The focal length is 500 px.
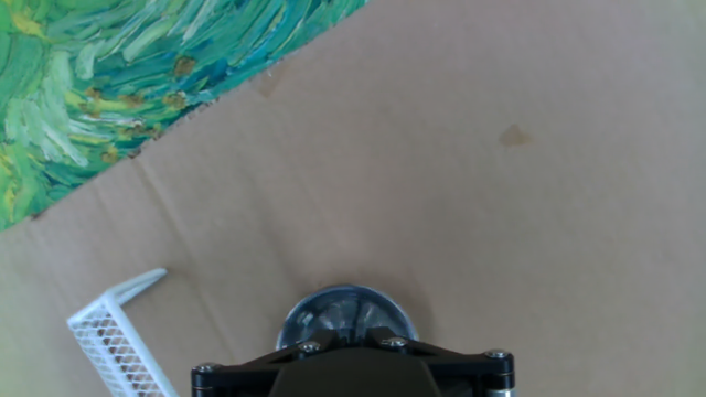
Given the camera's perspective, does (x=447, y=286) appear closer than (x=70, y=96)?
Yes

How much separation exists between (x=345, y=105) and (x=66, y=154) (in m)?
0.17

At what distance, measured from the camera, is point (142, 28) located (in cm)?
29.6

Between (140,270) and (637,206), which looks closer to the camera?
(637,206)

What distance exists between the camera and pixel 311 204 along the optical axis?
287 mm

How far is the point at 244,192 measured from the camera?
0.29 meters

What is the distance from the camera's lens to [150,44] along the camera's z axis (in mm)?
296

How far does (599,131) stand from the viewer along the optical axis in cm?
27.0

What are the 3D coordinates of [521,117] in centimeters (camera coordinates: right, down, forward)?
(9.0, -4.8, 27.3)

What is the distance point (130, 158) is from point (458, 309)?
21.0 cm

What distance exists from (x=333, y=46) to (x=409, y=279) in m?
0.14

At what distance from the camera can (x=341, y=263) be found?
28.7 cm

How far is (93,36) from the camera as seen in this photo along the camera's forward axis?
30.0cm

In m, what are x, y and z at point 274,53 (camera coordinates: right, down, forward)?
(-0.048, -0.088, 0.289)

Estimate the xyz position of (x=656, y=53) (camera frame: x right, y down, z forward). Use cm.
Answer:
(15.9, -8.1, 26.5)

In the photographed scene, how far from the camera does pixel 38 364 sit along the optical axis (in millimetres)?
306

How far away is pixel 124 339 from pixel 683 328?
0.29 metres

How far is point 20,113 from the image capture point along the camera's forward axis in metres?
0.31

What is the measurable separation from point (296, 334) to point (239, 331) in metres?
0.04

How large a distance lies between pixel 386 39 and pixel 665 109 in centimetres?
15.4
